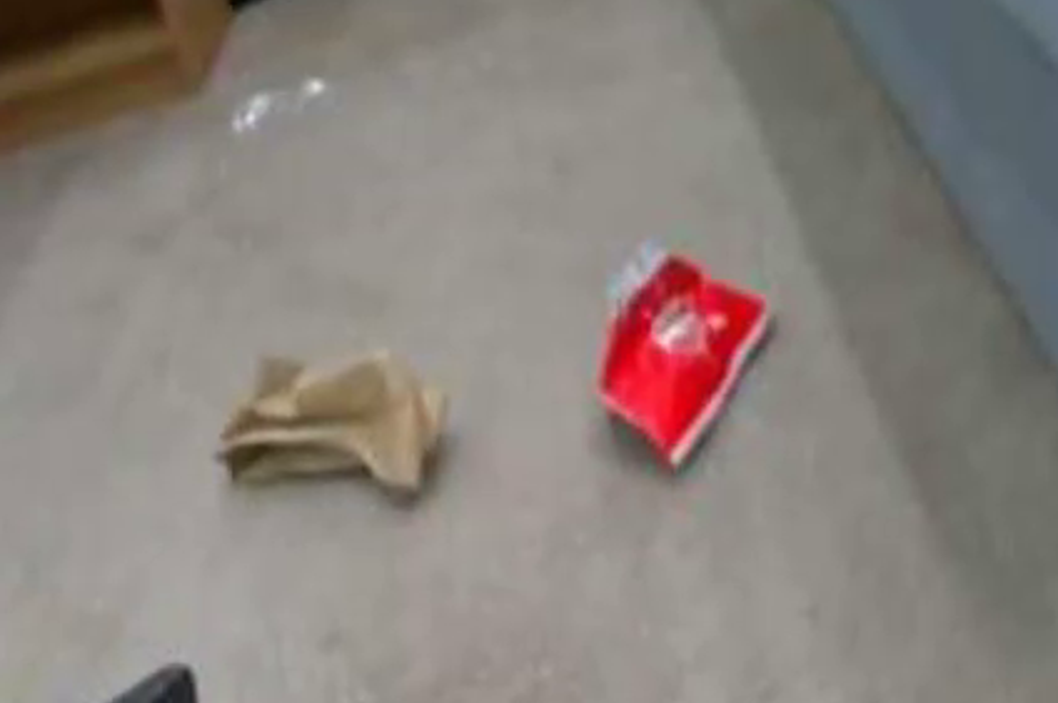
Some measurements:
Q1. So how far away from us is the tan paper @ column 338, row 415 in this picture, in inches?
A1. 35.3 inches

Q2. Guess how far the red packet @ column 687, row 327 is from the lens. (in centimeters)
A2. 88.3 centimeters

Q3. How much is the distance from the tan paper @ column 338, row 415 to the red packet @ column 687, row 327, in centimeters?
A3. 25.7 centimeters

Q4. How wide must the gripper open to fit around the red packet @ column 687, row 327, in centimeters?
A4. 9.1 centimeters

